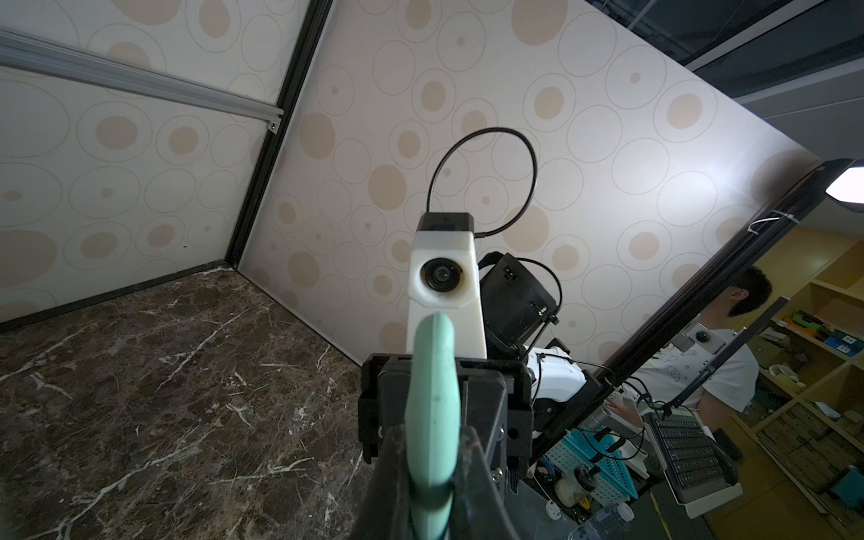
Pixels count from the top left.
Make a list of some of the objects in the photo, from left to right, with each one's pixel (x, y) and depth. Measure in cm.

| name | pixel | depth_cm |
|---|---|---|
| blue plastic basket | [615, 485] | 90.5 |
| black keyboard | [694, 471] | 63.0 |

